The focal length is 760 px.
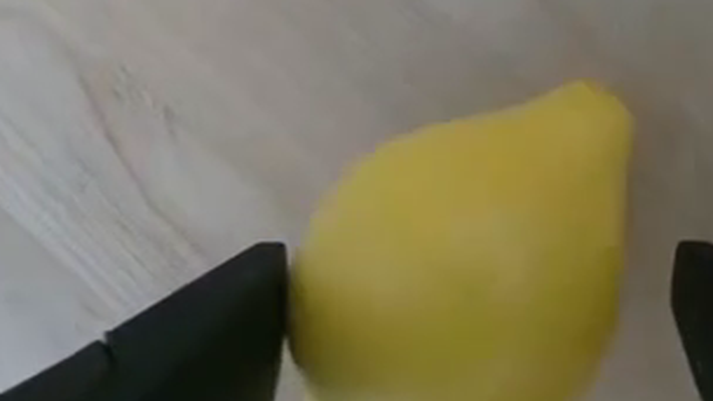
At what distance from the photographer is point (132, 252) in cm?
15.6

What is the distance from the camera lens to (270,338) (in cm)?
10.0

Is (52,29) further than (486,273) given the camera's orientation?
Yes

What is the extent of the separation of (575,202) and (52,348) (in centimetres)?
12.6

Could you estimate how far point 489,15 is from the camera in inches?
4.42

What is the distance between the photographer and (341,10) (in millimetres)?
122

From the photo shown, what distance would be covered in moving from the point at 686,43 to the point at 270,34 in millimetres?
67

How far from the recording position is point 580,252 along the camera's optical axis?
0.096 metres

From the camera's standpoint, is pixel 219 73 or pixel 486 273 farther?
pixel 219 73

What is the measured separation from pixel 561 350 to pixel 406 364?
0.066 ft

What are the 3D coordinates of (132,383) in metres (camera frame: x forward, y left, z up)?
(0.068, 0.019, -0.016)

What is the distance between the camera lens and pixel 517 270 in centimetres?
9.3

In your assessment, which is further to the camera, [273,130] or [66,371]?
[273,130]

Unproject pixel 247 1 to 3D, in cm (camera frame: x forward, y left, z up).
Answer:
(12.9, 1.8, 3.4)

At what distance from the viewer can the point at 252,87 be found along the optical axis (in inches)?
5.26

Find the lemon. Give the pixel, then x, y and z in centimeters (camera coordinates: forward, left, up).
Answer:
[467,277], at (9.3, -1.4, -0.9)

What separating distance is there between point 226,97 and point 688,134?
78 mm

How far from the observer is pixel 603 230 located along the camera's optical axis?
0.325 ft
